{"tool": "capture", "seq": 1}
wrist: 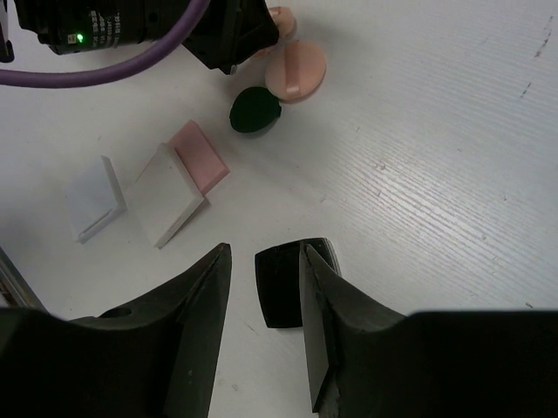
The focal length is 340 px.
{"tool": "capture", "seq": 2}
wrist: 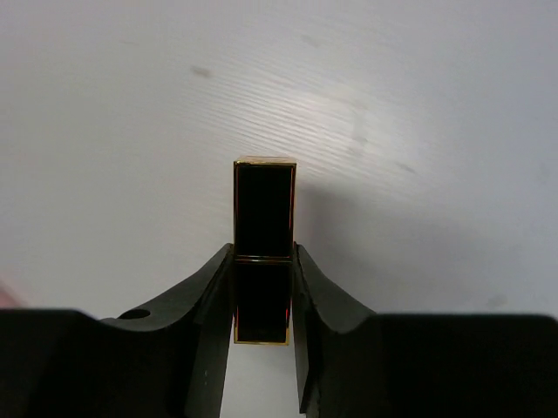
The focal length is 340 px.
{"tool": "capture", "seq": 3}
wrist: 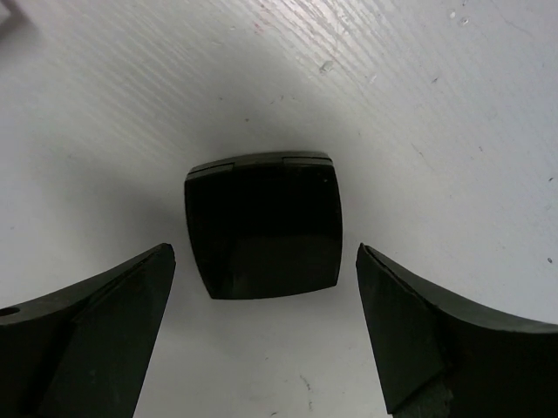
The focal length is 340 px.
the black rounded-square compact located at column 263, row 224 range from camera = 147 millimeters
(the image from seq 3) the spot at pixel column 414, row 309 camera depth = 87 millimeters
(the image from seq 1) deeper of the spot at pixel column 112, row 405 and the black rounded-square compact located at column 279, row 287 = the black rounded-square compact located at column 279, row 287
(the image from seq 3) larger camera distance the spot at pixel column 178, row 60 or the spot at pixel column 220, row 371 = the spot at pixel column 220, row 371
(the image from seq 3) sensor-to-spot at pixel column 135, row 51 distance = 131 millimeters
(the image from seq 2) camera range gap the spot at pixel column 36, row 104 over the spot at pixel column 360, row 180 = 37 millimeters
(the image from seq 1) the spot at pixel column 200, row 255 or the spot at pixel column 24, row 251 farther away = the spot at pixel column 24, row 251
